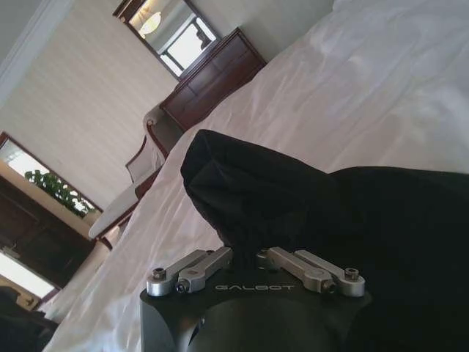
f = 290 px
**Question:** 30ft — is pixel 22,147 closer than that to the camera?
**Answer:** Yes.

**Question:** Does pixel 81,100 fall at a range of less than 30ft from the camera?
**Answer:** Yes.

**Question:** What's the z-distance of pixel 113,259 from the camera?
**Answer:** 2.6ft or so.

